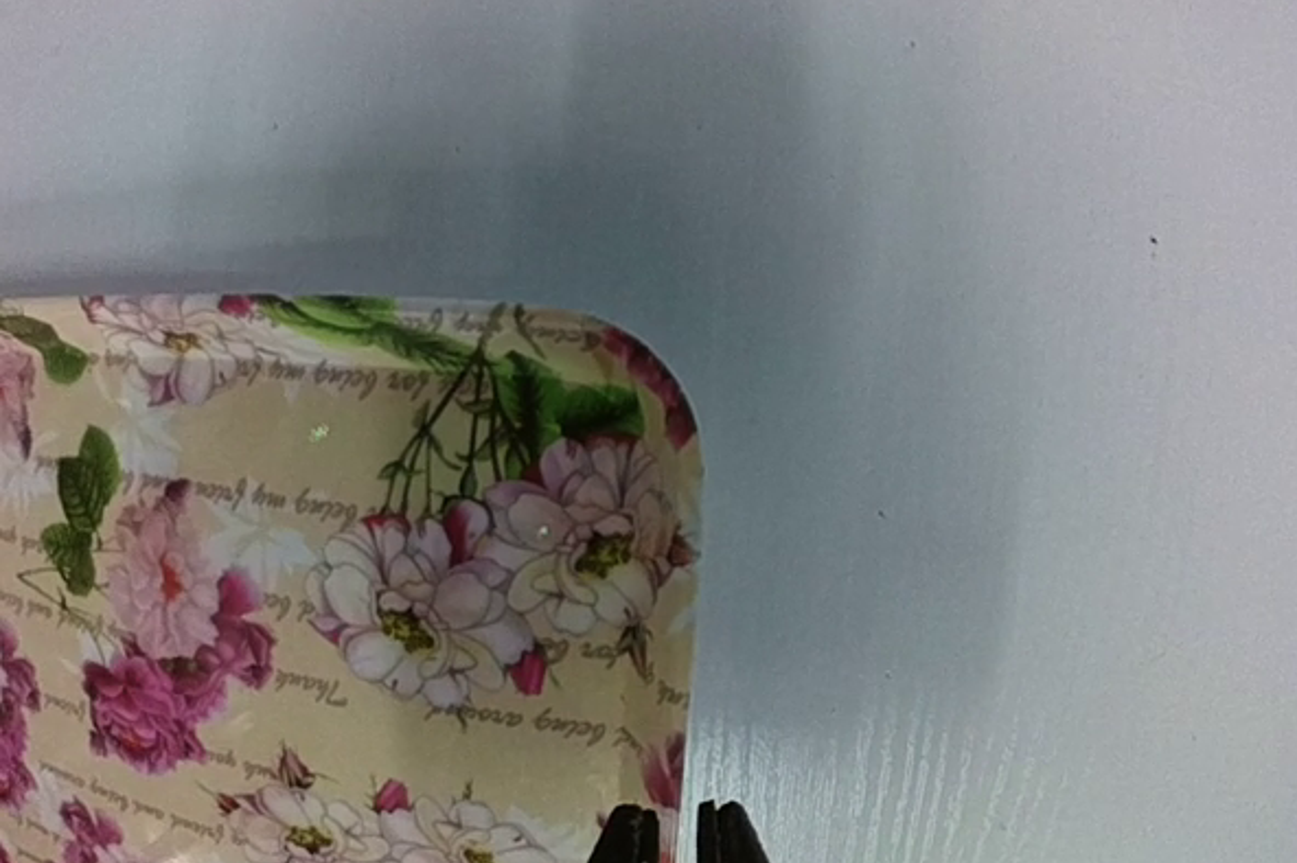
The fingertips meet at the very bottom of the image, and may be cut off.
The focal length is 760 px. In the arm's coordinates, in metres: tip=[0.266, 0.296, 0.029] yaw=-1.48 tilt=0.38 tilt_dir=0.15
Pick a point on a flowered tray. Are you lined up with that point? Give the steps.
Flowered tray: at (347, 559)
Going straight down, the gripper lands at: (702, 828)
Error right in the image ≈ -0.059 m
Error up in the image ≈ 0.031 m
Image right, in the arm's axes = (cos(yaw), sin(yaw)) = (cos(-1.48), sin(-1.48)) = (0.091, -0.996)
Image up, in the arm's axes = (-sin(yaw), cos(yaw)) = (0.996, 0.091)
Move = error right * image right + error up * image up = -0.059 * (0.091, -0.996) + 0.031 * (0.996, 0.091) = (0.026, 0.062) m
New position = tip + move = (0.266, 0.296) + (0.026, 0.062) = (0.292, 0.358) m
Length of the move = sqrt(0.026^2 + 0.062^2) = 0.067 m
Lined up (within 0.02 m)? 0.067 >= 0.02, so no
